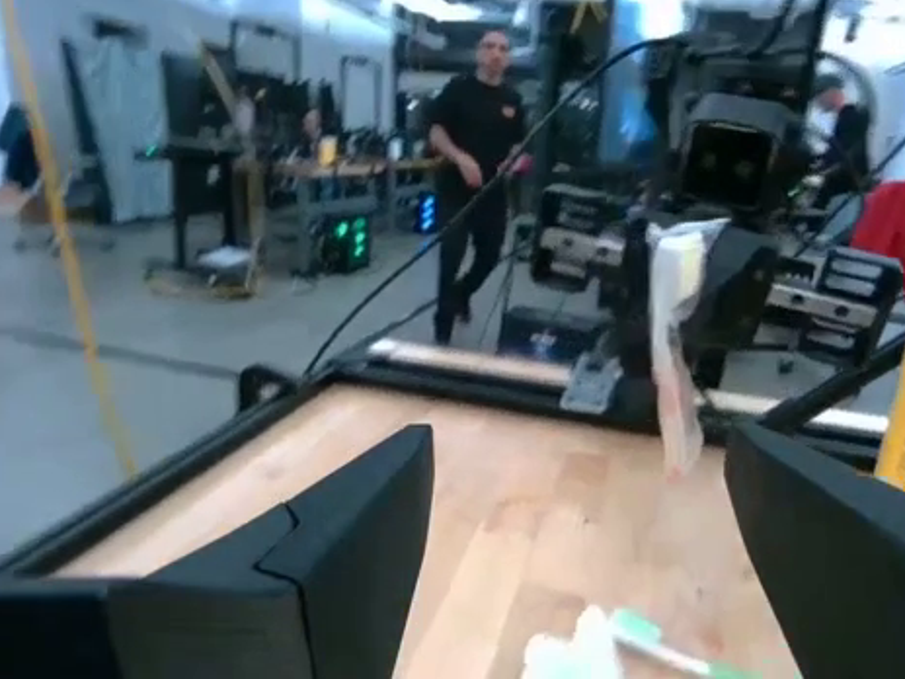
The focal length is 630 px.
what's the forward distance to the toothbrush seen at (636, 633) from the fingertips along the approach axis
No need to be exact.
around 22 cm

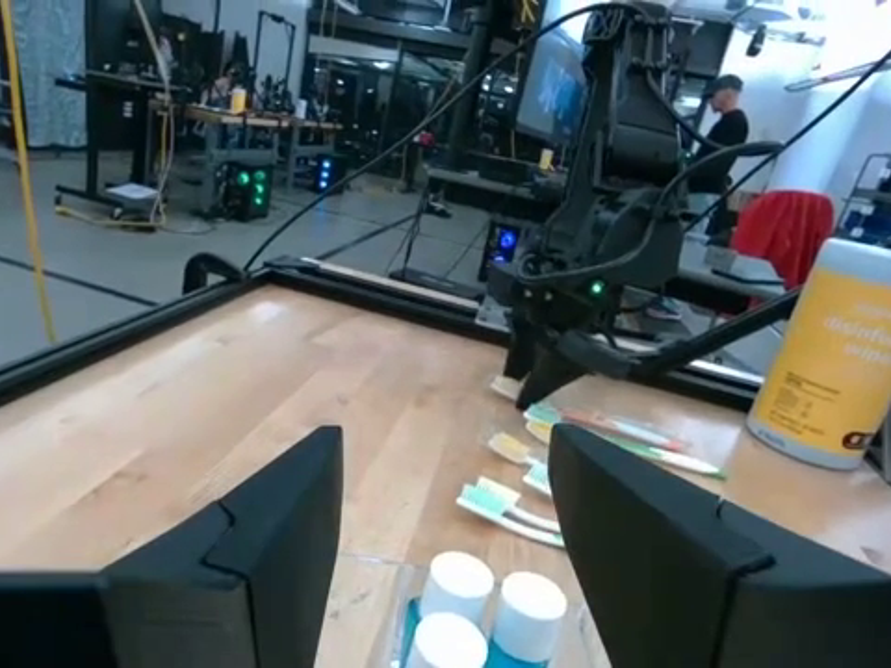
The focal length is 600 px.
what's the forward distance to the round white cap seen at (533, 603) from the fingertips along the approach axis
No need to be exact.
around 7 cm

